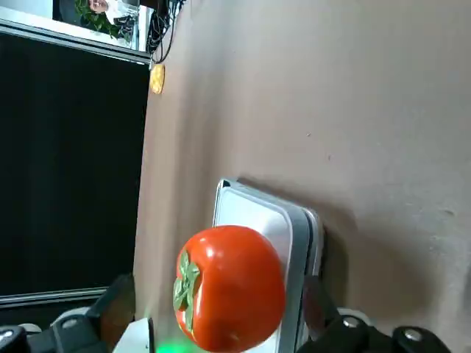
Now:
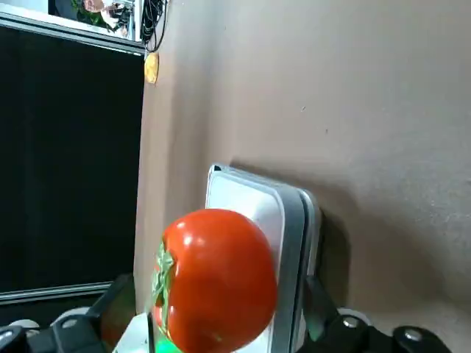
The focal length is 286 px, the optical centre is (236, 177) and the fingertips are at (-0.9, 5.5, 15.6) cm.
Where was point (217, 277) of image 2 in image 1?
[235, 285]
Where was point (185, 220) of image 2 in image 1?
[207, 236]
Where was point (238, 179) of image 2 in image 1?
[248, 195]
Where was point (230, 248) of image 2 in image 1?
[246, 261]
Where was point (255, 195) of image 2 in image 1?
[265, 213]
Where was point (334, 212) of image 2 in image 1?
[335, 230]
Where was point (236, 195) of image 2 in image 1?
[247, 211]
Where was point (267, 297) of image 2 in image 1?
[277, 303]
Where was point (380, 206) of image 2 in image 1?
[375, 226]
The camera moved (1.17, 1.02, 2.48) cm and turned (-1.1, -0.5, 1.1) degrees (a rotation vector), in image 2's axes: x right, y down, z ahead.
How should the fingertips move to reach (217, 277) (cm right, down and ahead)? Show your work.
Match in image 1: (235, 285)
Lens distortion: small
Without the rotation = (235, 285) rotated by (1.1, 0.5, -1.1) degrees = (240, 279)
Shift in x = 240 - 217 = 23 px
Pixels from centre = 240 - 236 = 4 px
Depth = (focal length × move right - pixels from centre × move ahead) / shift = (286 × 1.17 - 4 × 2.48) / 23 = (334.62 - 9.92) / 23 = 324.7 / 23 = 14.1 cm
Right of the camera = (x - centre x) × depth / focal length = (217 - 236) × 14.1 / 286 = -0.9 cm
Down from the camera = (y - centre y) × depth / focal length = (277 - 177) × 14.1 / 286 = 4.9 cm
Offset = (right, down, depth) - fingertips = (-0.9, 4.9, 14.1) - (-0.9, 5.5, 15.6) = (0.0, -0.6, -1.5) cm
Between the fingers? yes
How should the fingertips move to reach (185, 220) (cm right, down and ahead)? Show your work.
Match in image 1: (207, 236)
Lens distortion: small
Without the rotation = (207, 236) rotated by (1.1, 0.5, -1.1) degrees = (211, 231)
Shift in x = 211 - 185 = 26 px
Pixels from centre = 211 - 236 = -25 px
Depth = (focal length × move right - pixels from centre × move ahead) / shift = (286 × 1.17 - (-25) × 2.48) / 26 = (334.62 - (-62)) / 26 = 396.62 / 26 = 15.3 cm
Right of the camera = (x - centre x) × depth / focal length = (185 - 236) × 15.3 / 286 = -2.7 cm
Down from the camera = (y - centre y) × depth / focal length = (220 - 177) × 15.3 / 286 = 2.3 cm
Offset = (right, down, depth) - fingertips = (-2.7, 2.3, 15.3) - (-0.9, 5.5, 15.6) = (-1.8, -3.2, -0.3) cm
Between the fingers? no
